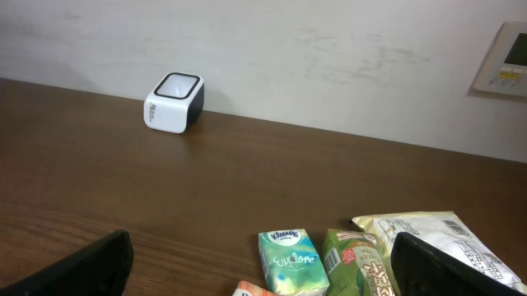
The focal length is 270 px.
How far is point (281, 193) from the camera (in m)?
0.40
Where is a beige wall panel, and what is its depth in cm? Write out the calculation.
Pixel: (504, 57)
Edges: (498, 31), (498, 93)
Size in pixels = 93 - 31 = 62 px
True size ≈ 11.9 cm
Distance = focal length × true size / size in pixels = 270 × 11.9 / 62 = 51.8 cm
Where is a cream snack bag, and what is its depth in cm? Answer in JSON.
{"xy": [436, 235], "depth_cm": 28.6}
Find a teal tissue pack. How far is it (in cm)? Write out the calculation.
Pixel: (287, 261)
Edges: (262, 266), (321, 261)
Size in pixels = √((321 - 262)² + (266 - 261)²) = 59 px
True size ≈ 5.9 cm
Distance = focal length × true size / size in pixels = 270 × 5.9 / 59 = 27.0 cm
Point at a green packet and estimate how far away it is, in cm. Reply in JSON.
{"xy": [357, 261], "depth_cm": 24.1}
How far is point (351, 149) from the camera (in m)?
0.56
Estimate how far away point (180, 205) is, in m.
0.36
